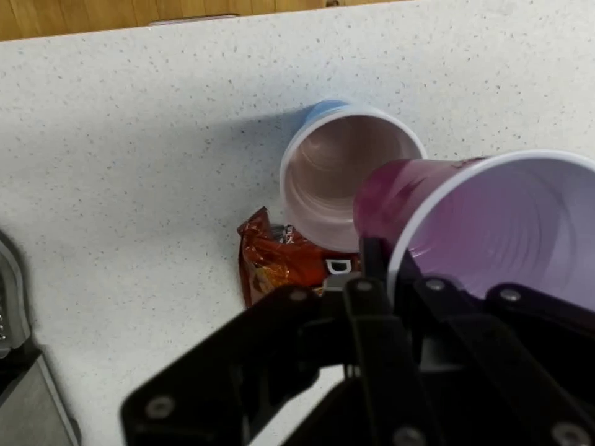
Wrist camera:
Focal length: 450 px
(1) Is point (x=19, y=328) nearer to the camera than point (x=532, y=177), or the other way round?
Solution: point (x=532, y=177)
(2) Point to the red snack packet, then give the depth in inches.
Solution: (x=286, y=259), 14.9 inches
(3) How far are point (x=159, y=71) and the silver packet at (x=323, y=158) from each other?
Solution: I can't tell, because I don't see any silver packet.
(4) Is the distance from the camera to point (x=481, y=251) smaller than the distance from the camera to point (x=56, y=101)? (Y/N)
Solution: Y
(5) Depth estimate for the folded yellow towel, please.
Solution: I can't see the folded yellow towel here.
